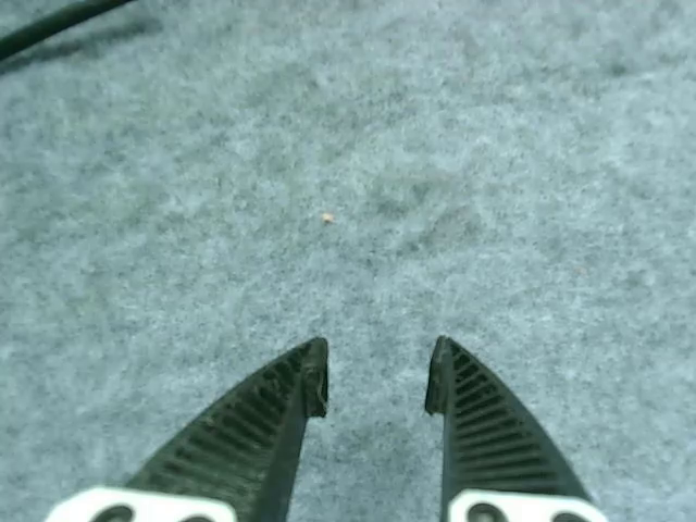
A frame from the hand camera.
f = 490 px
Q: Say the depth of the point at (257, 274). (Unit: centimetres)
A: 14.0 centimetres
Q: Say the depth of the point at (75, 350). (Unit: centimetres)
A: 13.7 centimetres
Q: Say the depth of the point at (460, 15). (Unit: centimetres)
A: 15.1 centimetres
Q: Say the depth of the point at (326, 458). (Unit: centimetres)
A: 13.5 centimetres
Q: Say the depth of the point at (412, 296). (Unit: centimetres)
A: 13.9 centimetres
Q: Say the depth of the point at (599, 124). (Unit: centimetres)
A: 14.7 centimetres
